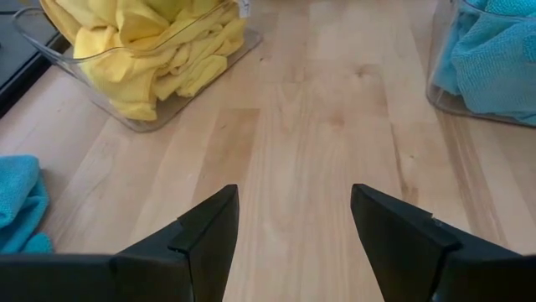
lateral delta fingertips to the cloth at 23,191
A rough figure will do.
left by 24cm
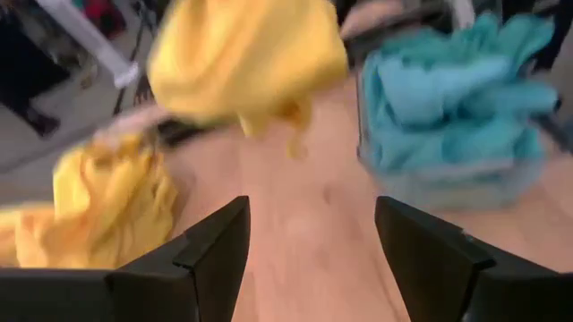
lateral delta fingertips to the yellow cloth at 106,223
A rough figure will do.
left by 23cm
